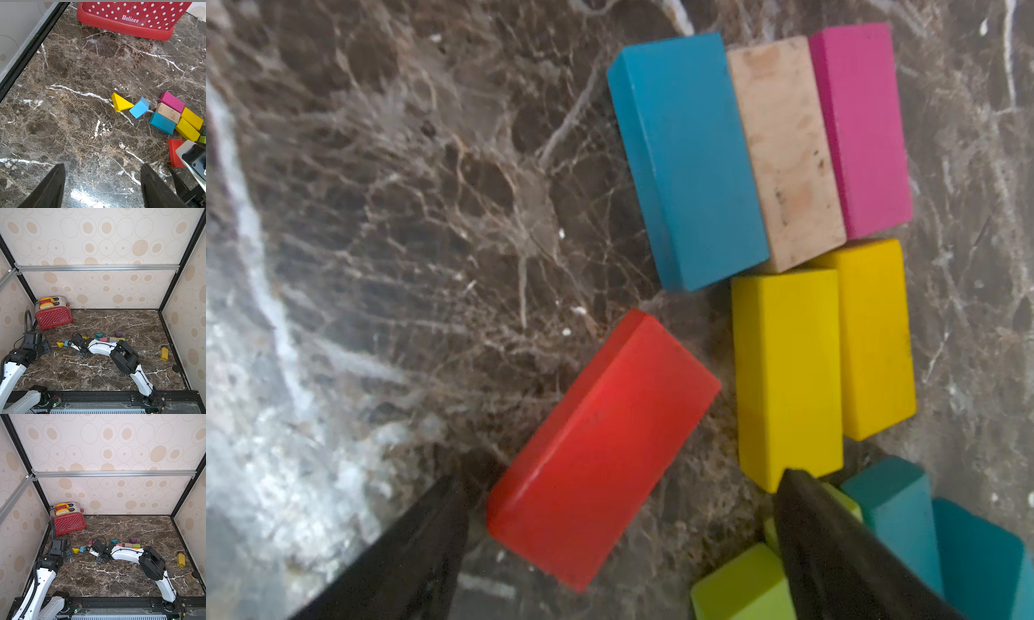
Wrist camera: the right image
how far in front of the tool tip is the blue brick seen at x=689, y=164, along the approach
Report lengths in centimeters. Number only. -> 4.0
How far apart are the fingertips and the pink brick seen at x=860, y=126, in centimeters? Number only. -> 12.1
What left/right and up/down correction puts the lime-green brick seen at x=743, y=588 dead ahead of the jaws, in centimeters? -> right by 3.6 and down by 4.5
Give me the side offset to the red brick seen at x=602, y=449, measured from the fingertips. Report lengths in centimeters. -> left by 0.6
